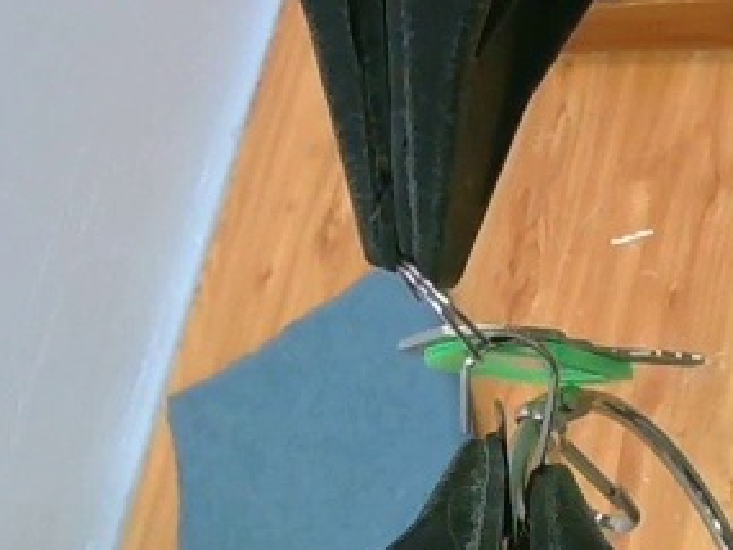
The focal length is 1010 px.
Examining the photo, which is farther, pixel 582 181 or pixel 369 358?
pixel 369 358

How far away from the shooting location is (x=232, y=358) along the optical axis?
75.9cm

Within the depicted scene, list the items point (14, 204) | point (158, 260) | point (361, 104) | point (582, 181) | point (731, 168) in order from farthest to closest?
point (158, 260)
point (14, 204)
point (582, 181)
point (731, 168)
point (361, 104)

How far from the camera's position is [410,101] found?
0.378ft

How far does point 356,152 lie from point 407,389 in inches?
18.65

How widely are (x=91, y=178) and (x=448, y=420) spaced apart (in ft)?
1.275

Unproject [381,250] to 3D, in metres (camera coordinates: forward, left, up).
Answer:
(0.132, -0.002, 0.003)

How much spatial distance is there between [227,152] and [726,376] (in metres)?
0.524

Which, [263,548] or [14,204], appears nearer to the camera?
[263,548]

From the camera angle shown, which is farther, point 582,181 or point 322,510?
point 322,510

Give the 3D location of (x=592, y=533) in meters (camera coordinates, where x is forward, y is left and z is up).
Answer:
(0.103, -0.024, -0.027)

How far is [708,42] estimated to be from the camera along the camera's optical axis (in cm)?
52.4

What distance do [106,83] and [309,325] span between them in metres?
0.282

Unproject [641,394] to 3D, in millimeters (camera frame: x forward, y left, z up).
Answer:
(486, -137, -59)

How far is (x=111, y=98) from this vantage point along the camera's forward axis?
2.703ft

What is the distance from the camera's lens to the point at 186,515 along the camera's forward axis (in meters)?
0.689

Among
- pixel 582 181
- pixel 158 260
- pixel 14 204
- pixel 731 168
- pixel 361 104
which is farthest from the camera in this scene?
pixel 158 260

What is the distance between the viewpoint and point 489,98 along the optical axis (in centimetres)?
12.3

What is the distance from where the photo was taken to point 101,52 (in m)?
0.820

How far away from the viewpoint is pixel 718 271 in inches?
18.86

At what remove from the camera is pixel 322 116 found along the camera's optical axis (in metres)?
0.786

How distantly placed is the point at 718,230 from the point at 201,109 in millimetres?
506

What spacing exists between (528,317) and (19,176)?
0.412m
